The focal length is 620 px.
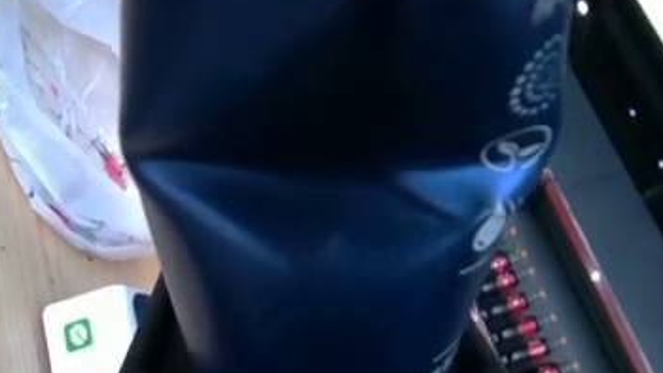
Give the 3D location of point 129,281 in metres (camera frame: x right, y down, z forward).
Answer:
(-0.169, 0.080, 0.501)

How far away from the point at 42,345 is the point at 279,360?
0.351 m

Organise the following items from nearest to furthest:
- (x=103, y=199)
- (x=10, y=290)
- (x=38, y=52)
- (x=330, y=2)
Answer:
(x=330, y=2) < (x=10, y=290) < (x=103, y=199) < (x=38, y=52)

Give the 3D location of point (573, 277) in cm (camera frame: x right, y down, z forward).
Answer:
(82.8, 32.1, 227.6)

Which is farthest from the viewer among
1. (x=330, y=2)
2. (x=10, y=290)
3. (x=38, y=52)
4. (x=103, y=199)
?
(x=38, y=52)

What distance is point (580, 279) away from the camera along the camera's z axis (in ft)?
7.446

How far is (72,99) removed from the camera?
555 millimetres

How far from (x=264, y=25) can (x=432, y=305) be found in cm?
2.8

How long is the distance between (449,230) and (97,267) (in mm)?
449

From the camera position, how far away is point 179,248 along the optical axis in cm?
5.4

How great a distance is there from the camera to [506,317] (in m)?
2.241

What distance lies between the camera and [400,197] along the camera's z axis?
52mm

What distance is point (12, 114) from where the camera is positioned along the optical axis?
371 mm

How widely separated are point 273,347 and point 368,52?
28 mm

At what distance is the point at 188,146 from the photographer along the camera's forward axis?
0.050 metres

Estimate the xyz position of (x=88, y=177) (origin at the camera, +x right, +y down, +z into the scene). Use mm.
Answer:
(-174, -7, 428)

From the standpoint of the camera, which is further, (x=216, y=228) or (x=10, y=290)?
(x=10, y=290)

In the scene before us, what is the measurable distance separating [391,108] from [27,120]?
1.274 feet

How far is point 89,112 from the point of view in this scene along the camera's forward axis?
58.9 centimetres

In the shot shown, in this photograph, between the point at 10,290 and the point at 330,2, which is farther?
the point at 10,290

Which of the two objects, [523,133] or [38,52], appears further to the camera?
[38,52]

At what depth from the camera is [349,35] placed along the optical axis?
0.153ft
